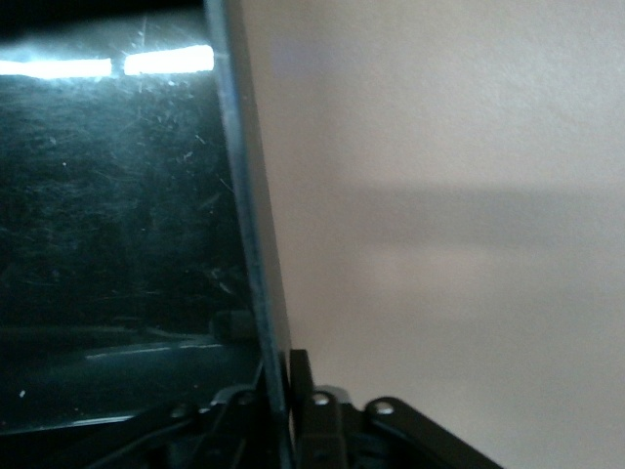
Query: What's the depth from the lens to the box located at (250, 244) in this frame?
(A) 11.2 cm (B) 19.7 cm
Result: A
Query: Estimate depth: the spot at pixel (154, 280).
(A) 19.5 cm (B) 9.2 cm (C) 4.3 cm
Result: A
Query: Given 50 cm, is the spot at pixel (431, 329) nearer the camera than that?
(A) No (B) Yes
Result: B
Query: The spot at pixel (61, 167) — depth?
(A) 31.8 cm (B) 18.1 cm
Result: B
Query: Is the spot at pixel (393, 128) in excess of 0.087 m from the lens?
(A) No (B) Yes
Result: B
